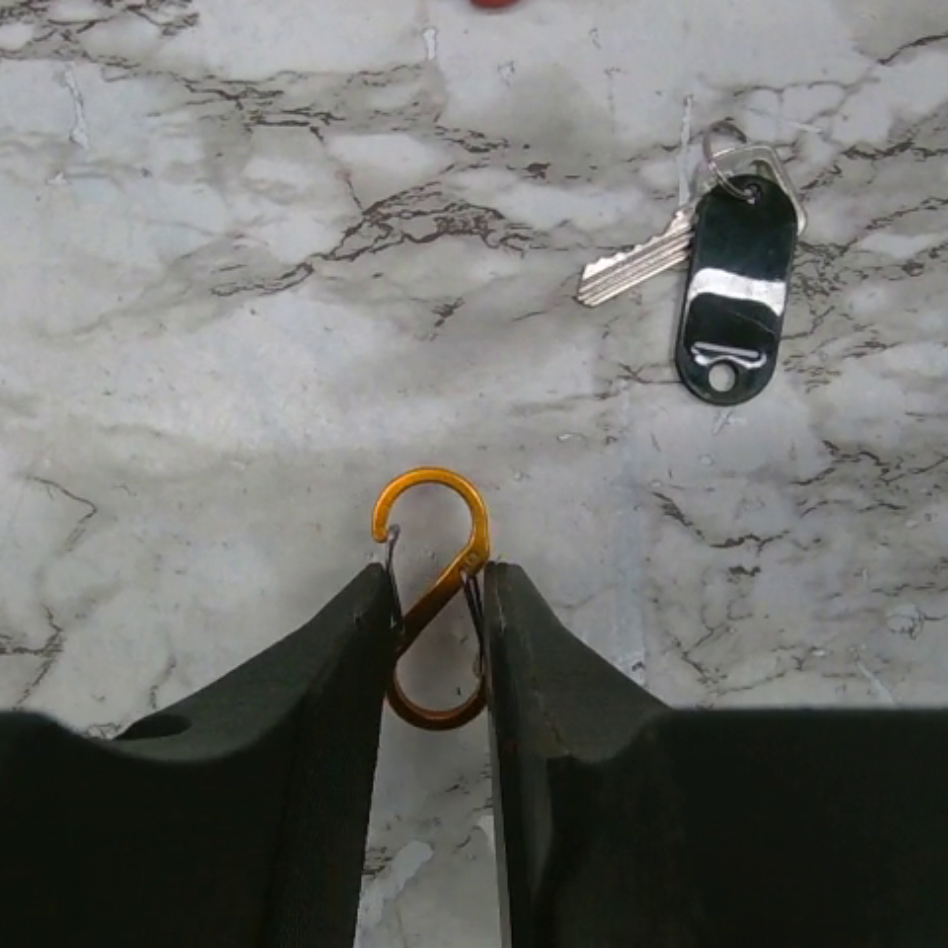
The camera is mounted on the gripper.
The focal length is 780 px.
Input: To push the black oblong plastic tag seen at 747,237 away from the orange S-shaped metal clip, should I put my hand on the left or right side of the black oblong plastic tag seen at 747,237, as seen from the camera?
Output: left
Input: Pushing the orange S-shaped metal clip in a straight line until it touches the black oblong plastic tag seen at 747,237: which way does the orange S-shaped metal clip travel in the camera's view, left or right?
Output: right
